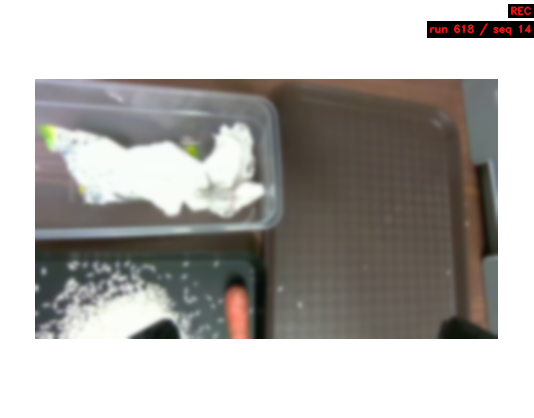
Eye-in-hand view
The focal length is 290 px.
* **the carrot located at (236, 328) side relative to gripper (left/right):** left
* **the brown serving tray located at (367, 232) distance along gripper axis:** 291 millimetres
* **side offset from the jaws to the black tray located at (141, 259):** left by 189 millimetres
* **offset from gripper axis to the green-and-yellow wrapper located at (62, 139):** left by 233 millimetres; up by 34 millimetres
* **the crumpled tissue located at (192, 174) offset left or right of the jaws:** left by 130 millimetres
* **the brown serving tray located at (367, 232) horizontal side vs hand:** right
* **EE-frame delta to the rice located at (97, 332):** left by 226 millimetres; down by 158 millimetres; forward by 153 millimetres
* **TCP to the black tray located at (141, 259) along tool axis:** 204 millimetres
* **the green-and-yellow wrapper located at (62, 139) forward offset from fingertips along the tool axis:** 208 millimetres
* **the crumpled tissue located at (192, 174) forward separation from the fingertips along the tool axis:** 245 millimetres
